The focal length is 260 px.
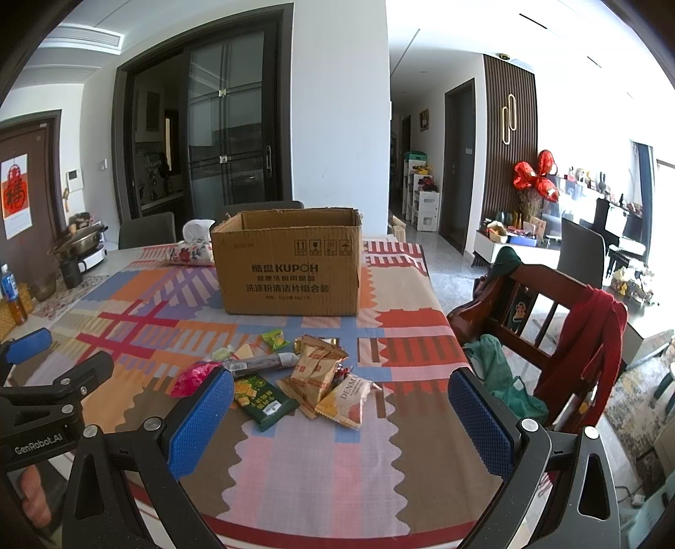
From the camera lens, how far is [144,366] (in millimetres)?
293

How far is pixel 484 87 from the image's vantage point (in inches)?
64.59

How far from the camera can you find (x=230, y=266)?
1.232 ft

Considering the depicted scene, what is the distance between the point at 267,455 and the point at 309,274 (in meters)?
0.253

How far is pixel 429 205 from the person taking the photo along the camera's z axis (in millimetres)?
3431

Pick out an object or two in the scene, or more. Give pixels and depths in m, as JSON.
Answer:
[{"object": "grey bar", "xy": [259, 362], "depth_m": 0.295}, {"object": "white DENMA pack", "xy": [347, 400], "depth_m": 0.249}, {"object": "dark green cracker pack", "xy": [264, 399], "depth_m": 0.257}]

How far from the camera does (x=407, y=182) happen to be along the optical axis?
13.089 feet

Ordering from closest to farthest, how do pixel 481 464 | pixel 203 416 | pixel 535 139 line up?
pixel 203 416, pixel 481 464, pixel 535 139

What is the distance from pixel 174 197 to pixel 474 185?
10.570 feet

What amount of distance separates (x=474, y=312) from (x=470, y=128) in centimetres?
282.5

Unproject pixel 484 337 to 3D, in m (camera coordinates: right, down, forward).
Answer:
(0.304, 0.099, 0.490)

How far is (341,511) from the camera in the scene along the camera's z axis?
15.9cm

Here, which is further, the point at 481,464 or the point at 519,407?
the point at 519,407

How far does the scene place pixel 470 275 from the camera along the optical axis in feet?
7.527

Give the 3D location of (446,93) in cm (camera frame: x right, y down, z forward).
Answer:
(138.4, -260.9, 249.3)

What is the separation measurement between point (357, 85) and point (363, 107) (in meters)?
0.149

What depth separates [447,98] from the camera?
2524 millimetres
